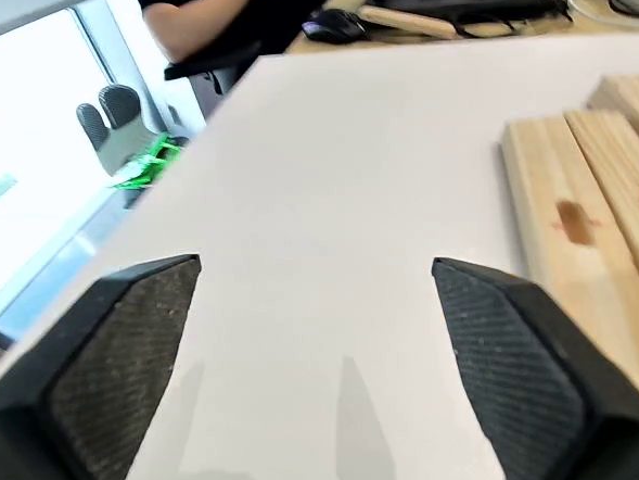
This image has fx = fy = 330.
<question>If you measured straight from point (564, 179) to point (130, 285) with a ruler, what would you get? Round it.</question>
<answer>9 inches</answer>
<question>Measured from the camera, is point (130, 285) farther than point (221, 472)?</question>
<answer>no</answer>
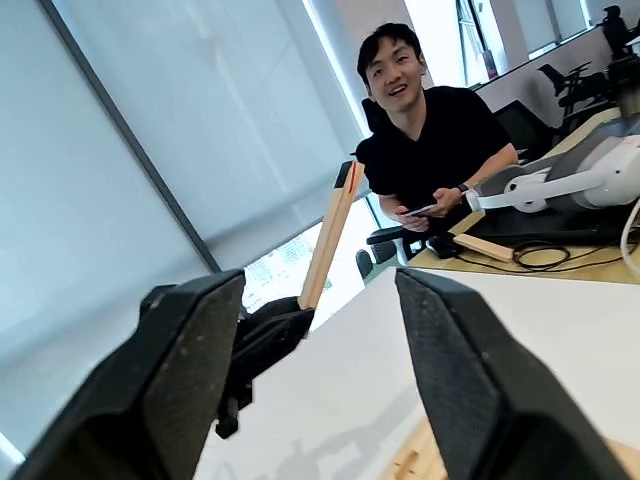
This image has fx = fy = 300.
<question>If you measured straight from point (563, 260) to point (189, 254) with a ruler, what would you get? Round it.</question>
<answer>51 inches</answer>
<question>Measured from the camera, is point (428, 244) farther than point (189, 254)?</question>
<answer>no</answer>
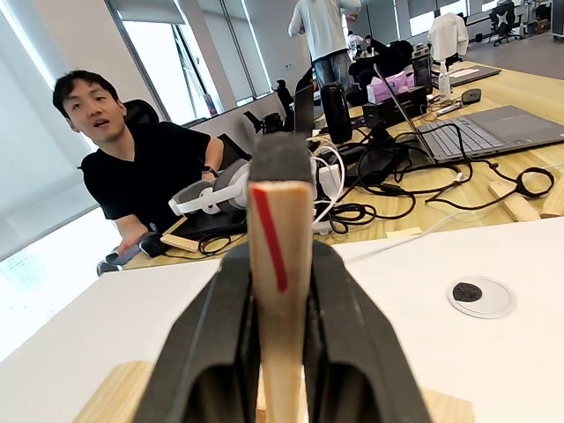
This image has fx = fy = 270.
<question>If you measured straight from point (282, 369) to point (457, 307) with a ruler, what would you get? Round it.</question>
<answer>11 inches</answer>
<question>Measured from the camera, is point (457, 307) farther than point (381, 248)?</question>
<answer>no</answer>
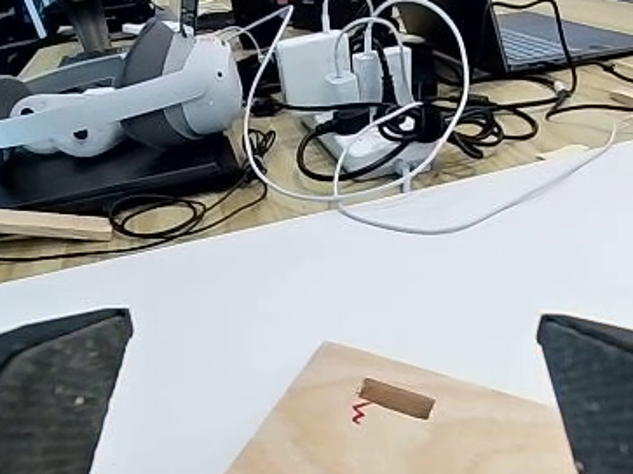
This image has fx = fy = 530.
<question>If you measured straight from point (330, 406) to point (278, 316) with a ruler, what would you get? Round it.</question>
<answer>4 inches</answer>
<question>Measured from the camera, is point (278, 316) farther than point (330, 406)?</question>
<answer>yes</answer>
